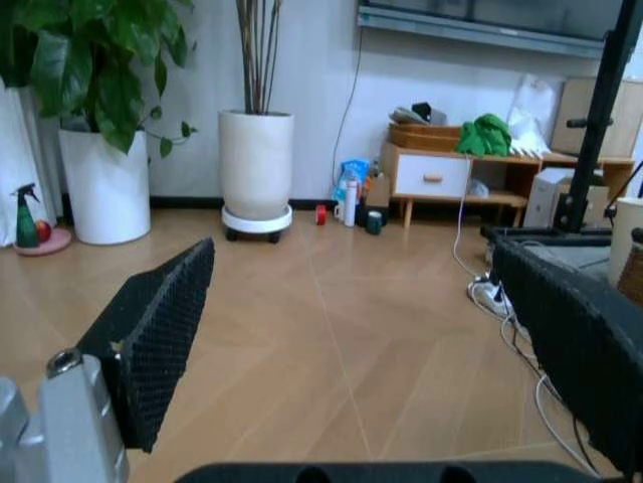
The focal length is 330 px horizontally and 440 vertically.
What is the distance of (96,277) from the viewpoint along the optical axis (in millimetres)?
1375

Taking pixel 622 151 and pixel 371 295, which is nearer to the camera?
pixel 371 295

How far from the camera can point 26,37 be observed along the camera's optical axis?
1319 mm

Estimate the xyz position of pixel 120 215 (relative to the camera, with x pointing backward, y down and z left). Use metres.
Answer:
(-1.631, -0.108, 1.012)

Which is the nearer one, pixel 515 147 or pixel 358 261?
pixel 358 261

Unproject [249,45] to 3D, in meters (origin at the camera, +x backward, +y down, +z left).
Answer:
(-1.690, -0.775, 0.369)

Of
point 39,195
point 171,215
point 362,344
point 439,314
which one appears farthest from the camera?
point 171,215

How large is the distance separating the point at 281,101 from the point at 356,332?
134.5 centimetres

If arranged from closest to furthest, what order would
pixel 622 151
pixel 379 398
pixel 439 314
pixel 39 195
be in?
pixel 379 398 < pixel 439 314 < pixel 39 195 < pixel 622 151

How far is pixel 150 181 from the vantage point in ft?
6.82

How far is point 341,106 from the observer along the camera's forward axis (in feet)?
7.12

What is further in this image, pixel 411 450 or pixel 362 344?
pixel 362 344

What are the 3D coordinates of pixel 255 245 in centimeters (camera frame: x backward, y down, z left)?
(-177.0, 0.2, 35.0)

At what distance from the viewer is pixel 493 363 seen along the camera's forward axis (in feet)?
3.67

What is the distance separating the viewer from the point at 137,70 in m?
1.87

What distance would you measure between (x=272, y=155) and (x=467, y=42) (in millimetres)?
1522

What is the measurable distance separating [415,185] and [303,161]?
0.74m

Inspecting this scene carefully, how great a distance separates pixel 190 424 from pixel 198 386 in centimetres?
11.1

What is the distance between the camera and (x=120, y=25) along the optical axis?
129.3cm

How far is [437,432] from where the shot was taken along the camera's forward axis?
0.88 metres

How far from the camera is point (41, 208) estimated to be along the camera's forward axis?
5.216 ft

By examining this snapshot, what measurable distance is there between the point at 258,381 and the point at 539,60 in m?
2.56

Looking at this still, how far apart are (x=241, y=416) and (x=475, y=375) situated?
29.32 inches
